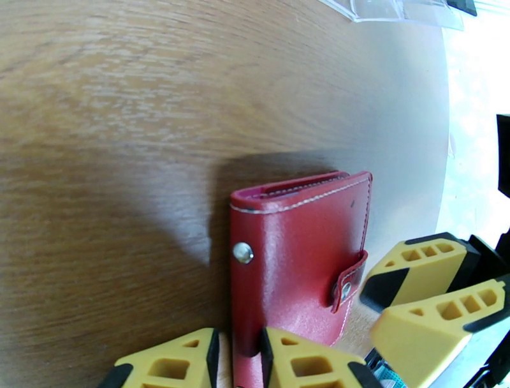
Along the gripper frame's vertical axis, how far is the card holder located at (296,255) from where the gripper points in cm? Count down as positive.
-3.0
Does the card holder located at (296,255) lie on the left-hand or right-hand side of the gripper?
right
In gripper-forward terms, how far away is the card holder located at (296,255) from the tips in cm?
0.9
